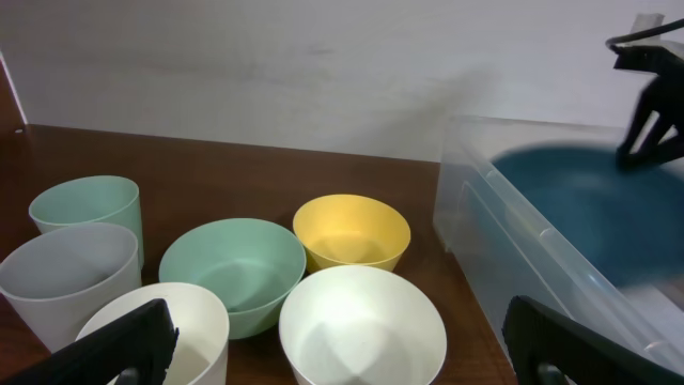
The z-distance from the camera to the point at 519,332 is 0.089 m.
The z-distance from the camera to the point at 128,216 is 0.281 m.
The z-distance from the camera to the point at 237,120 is 0.600 m.
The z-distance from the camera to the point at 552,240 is 0.215 m.
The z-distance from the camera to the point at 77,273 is 0.259 m.
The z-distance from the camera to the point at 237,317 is 0.247 m.
